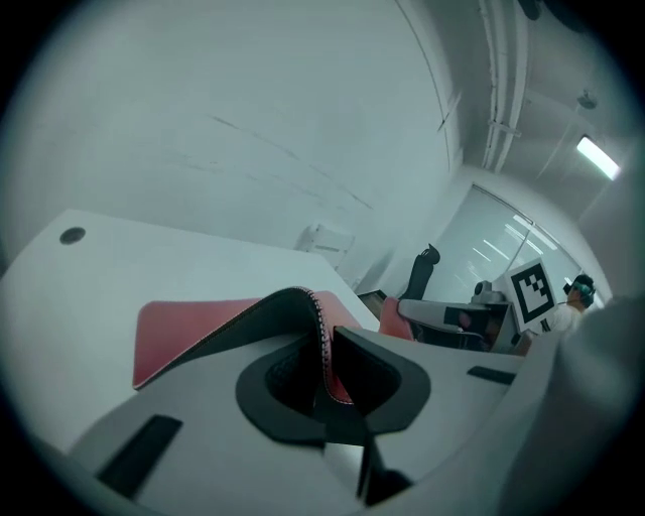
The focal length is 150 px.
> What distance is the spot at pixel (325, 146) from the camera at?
57 cm from the camera.
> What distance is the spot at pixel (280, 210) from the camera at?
63 cm from the camera.
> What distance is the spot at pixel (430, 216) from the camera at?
201 cm from the camera.
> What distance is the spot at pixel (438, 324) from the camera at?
13 cm from the camera.
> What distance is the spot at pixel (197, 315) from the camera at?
19 cm from the camera.
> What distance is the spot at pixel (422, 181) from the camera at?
124 cm from the camera.
